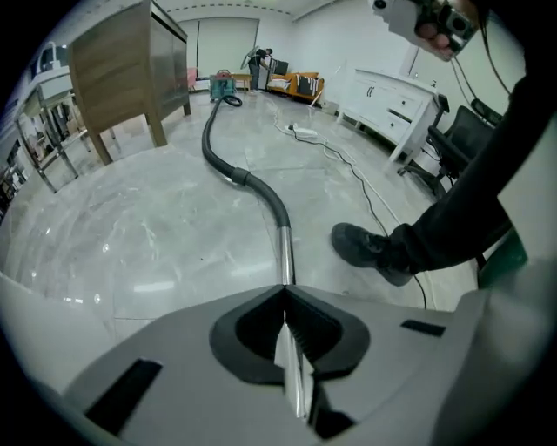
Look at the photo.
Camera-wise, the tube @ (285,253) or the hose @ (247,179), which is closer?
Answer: Looks like the tube.
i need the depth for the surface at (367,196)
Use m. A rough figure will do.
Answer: It's about 0.48 meters away.
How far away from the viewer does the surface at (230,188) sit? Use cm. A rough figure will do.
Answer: Roughly 37 centimeters from the viewpoint.
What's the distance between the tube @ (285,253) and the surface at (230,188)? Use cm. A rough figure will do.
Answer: 25 centimeters or so.
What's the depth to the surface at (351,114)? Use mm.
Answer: 1184 millimeters or so.
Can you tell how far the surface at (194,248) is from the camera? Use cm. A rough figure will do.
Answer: About 26 centimeters.
